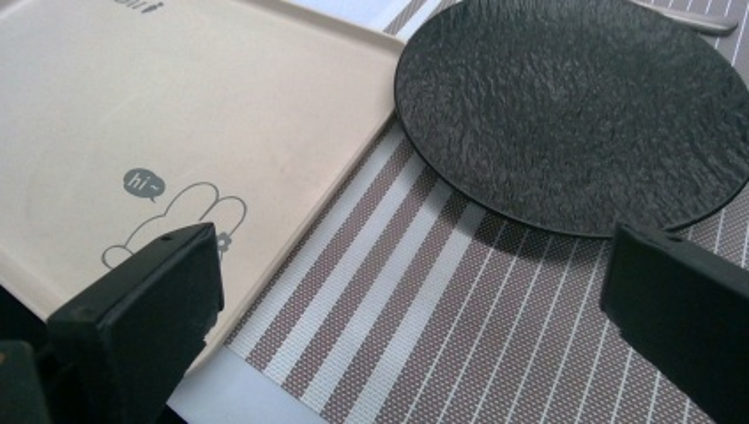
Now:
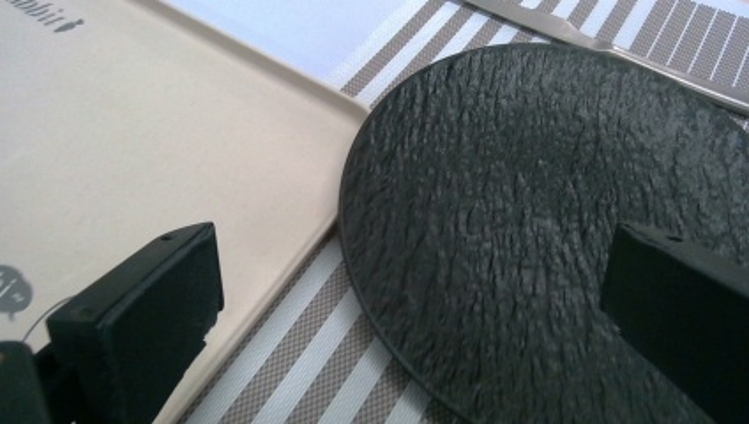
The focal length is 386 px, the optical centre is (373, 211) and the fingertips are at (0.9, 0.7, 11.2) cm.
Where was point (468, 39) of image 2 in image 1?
out of view
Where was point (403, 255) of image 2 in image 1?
[450, 127]
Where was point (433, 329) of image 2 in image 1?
[481, 176]
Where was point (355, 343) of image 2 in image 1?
[416, 198]
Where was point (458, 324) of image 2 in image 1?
[499, 169]
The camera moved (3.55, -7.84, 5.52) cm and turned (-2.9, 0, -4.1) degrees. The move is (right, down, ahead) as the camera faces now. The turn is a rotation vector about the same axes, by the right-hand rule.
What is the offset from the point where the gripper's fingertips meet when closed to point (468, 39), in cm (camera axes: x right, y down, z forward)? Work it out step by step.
Same point in image 1: out of view, so can't triangulate
Depth: about 26.2 cm
Right of the camera = (x - centre x) * depth / focal length = (468 - 373) * 26.2 / 386 = 6.4 cm
Down from the camera = (y - centre y) * depth / focal length = (39 - 211) * 26.2 / 386 = -11.7 cm
From the fingertips = (right, down, depth) - fingertips = (6.4, -11.7, 26.2) - (0.9, 0.7, 11.2) = (5.5, -12.4, 15.0) cm
Between the fingers? no
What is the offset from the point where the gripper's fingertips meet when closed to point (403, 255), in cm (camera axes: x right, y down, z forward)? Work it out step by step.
Same point in image 1: (450, 127)
Lens distortion: small
Without the rotation = (450, 127) rotated by (2.9, 0, 4.1) degrees = (458, 112)
Shift in y = 112 - 255 = -143 px
Pixels from centre = 112 - 211 = -99 px
Depth = (focal length * move down - pixels from centre * move ahead) / shift = (386 * (-7.84) - (-99) * 5.52) / (-143) = (-3026.24 - (-546.48)) / (-143) = -2479.76 / (-143) = 17.3 cm
Right of the camera = (x - centre x) * depth / focal length = (403 - 373) * 17.3 / 386 = 1.3 cm
Down from the camera = (y - centre y) * depth / focal length = (255 - 211) * 17.3 / 386 = 2.0 cm
From the fingertips = (right, down, depth) - fingertips = (1.3, 2.0, 17.3) - (0.9, 0.7, 11.2) = (0.4, 1.3, 6.1) cm
Between the fingers? no
